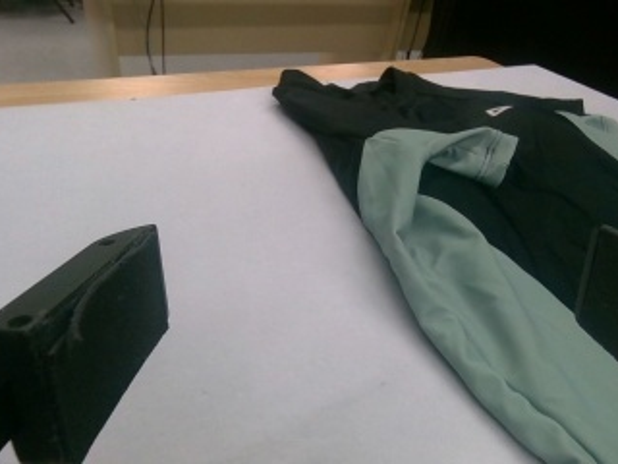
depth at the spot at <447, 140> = 0.249 m.
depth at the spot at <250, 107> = 0.375 m.
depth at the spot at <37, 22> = 2.647 m.
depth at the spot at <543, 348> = 0.188 m.
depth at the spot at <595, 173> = 0.318 m.
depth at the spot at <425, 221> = 0.238 m.
